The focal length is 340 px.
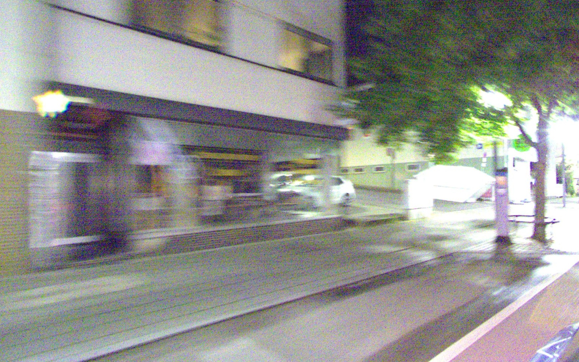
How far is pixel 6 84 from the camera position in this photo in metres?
5.18

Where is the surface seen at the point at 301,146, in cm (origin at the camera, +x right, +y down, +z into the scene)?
(34, -92, 964)

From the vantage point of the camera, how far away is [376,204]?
55.3 ft

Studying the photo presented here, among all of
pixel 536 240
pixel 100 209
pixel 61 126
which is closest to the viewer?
pixel 61 126

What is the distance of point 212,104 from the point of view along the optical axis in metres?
7.69

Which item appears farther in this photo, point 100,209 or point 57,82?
point 100,209

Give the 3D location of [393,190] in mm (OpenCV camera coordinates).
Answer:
(7739, 655, 25849)

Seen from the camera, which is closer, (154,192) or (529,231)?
(154,192)

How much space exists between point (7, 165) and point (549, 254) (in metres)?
10.5

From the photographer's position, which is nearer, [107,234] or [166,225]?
[166,225]

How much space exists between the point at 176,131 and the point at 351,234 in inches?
209

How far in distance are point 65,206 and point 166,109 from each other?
3.45 m

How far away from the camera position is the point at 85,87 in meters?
5.71

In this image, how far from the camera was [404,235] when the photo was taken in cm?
963

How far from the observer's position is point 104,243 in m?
7.58

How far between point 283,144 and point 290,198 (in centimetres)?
210

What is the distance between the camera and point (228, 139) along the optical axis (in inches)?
316

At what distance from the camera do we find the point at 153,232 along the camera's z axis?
6699 mm

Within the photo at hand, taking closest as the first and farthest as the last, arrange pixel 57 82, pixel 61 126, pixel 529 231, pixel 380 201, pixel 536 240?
pixel 57 82 → pixel 61 126 → pixel 536 240 → pixel 529 231 → pixel 380 201

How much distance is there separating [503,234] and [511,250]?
3.20 feet

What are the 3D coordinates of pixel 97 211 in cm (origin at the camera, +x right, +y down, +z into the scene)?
(-464, 71, 809)

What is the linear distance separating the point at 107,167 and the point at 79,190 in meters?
0.84

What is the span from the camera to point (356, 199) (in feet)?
59.6
